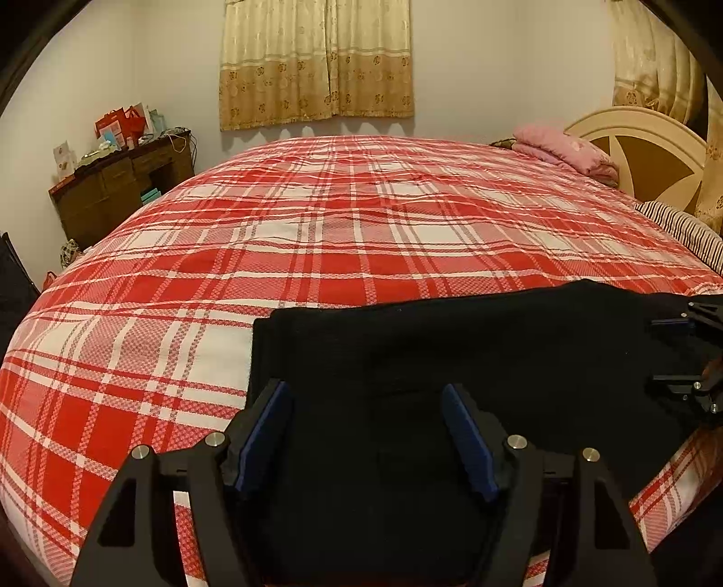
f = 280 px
pixel of the pink folded blanket - column 564, row 151
the surface at column 480, row 248 camera depth - 0.252 meters.
